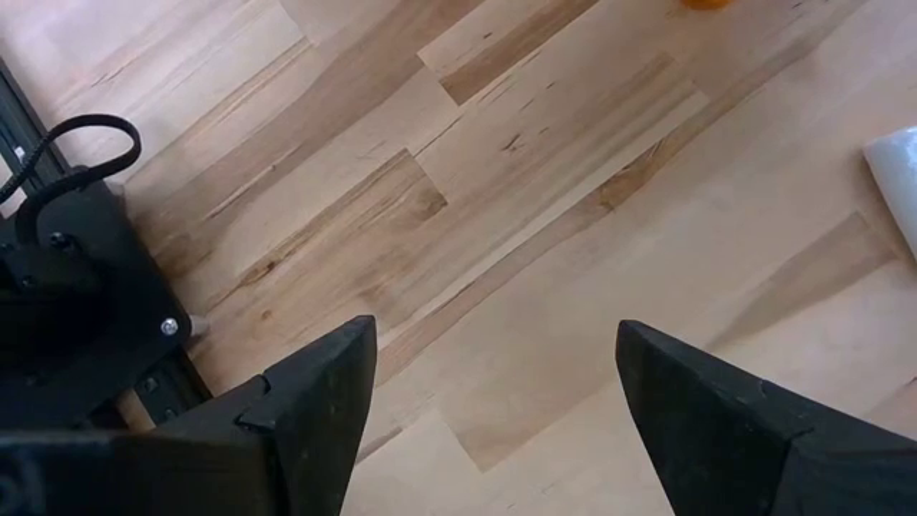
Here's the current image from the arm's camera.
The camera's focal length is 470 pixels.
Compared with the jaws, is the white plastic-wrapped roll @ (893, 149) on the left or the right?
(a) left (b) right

b

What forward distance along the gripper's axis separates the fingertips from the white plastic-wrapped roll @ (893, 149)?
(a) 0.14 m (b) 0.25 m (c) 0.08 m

a

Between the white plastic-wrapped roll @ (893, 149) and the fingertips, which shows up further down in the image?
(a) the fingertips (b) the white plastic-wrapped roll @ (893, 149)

a

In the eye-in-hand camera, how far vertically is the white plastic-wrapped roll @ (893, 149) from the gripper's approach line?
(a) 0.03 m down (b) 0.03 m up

b

